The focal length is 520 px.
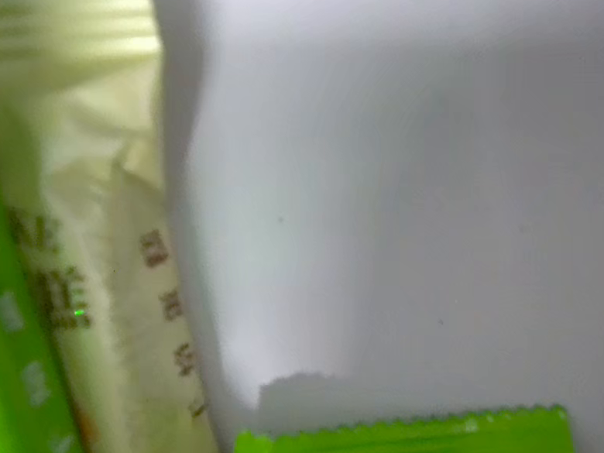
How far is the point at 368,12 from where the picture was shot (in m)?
0.07

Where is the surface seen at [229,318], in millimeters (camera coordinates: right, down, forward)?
(-11, 14, 87)

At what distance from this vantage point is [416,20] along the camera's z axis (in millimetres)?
73

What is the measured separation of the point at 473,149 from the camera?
7.5 centimetres

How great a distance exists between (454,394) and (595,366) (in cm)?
2.4

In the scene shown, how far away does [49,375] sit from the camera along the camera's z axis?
0.232 feet

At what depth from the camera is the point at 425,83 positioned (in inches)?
2.94

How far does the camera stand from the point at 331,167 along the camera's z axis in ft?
0.26

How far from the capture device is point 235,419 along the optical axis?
8.9 cm

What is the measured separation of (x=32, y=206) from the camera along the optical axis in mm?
70

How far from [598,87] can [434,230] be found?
0.100 feet

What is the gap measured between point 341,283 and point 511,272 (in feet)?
0.09

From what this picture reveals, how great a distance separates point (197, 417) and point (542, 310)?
0.06m

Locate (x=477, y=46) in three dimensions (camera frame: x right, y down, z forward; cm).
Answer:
(2.5, -2.3, 7.2)

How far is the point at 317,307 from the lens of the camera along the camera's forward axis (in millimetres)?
84

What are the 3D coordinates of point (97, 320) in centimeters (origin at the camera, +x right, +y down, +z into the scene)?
(-2.4, 1.1, 7.1)

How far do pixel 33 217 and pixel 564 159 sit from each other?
0.226ft

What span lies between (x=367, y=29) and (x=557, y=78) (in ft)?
0.09
